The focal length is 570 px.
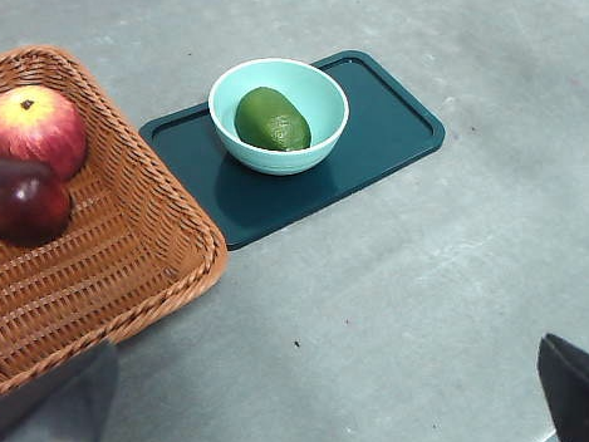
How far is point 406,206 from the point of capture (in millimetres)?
510

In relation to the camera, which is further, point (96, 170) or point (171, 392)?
point (96, 170)

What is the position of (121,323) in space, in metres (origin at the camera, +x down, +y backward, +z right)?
(0.063, -0.362, -0.107)

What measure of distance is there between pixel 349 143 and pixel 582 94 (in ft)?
0.919

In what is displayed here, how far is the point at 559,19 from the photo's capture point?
700 mm

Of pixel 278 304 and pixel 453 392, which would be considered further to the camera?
pixel 278 304

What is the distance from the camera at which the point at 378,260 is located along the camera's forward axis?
473mm

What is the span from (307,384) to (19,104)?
0.989ft

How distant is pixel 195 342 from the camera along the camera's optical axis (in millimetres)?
424

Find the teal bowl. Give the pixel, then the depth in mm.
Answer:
[324,102], 523 mm

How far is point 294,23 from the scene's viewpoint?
0.664 m

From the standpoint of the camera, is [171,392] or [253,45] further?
[253,45]

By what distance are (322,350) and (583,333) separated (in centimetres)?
20.9

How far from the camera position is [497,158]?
551 millimetres

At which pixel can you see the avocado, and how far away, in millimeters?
(274, 119), 500 millimeters

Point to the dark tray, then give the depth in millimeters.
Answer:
(392,128), 564 millimeters

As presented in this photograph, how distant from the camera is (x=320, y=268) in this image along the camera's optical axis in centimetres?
46.7

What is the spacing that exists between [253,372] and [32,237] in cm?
19.0

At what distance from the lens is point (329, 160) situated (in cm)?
53.7

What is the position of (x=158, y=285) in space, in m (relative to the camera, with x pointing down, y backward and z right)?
(0.049, -0.440, -0.102)
